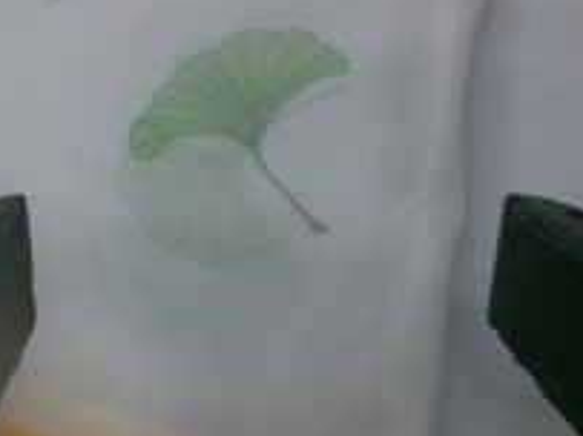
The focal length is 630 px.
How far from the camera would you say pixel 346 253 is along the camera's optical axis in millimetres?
134

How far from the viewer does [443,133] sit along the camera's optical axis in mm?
143

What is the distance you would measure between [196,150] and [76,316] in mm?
48

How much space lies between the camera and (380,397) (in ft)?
0.398

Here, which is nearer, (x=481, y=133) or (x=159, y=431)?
(x=159, y=431)

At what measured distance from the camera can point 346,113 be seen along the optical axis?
0.149 meters

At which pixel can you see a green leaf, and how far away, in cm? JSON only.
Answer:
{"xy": [242, 98], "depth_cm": 15.4}

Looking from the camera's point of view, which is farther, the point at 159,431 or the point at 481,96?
the point at 481,96

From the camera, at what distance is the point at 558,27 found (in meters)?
0.152

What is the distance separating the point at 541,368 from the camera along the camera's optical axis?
0.091m

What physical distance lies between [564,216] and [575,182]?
0.161 feet

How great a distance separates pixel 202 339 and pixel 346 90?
0.068m

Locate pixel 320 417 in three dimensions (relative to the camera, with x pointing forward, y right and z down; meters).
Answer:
(0.121, 0.005, 0.038)

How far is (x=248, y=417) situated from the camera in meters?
0.122

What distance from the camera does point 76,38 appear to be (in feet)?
0.557

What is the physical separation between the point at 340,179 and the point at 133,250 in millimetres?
49

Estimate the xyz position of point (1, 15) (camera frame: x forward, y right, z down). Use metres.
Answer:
(0.178, -0.088, -0.062)
